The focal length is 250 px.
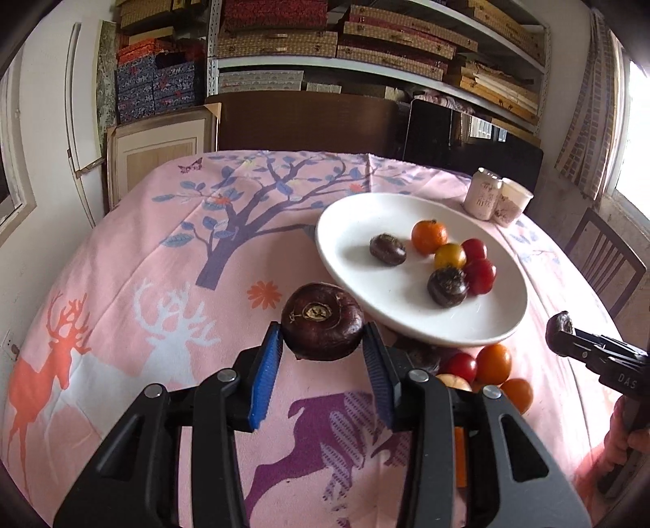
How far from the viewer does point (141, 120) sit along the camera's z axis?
83.3 cm

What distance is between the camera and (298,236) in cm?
29.4

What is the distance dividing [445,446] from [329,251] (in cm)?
20.3

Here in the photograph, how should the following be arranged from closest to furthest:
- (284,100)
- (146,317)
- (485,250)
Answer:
(146,317) → (485,250) → (284,100)

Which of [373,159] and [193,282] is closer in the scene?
[193,282]

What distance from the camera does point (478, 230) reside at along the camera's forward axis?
310 millimetres

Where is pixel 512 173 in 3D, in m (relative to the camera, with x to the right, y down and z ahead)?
(1.093, -0.541, 1.048)

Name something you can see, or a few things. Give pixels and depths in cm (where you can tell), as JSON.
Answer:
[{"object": "dark brown water chestnut", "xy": [325, 321]}, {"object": "white plate", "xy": [406, 324], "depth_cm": 16.6}, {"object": "wooden chair", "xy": [605, 260]}]

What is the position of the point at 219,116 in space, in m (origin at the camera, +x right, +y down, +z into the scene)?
(-0.450, -0.669, 0.894)

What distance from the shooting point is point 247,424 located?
61mm

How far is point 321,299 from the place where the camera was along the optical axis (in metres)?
0.12

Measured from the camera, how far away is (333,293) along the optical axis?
11.8cm

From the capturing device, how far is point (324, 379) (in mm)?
171

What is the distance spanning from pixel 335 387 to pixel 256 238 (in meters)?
0.19

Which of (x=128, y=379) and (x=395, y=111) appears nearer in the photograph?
(x=128, y=379)

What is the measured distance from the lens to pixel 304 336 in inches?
4.07

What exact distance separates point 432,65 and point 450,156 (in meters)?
0.48

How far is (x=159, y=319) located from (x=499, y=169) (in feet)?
5.03
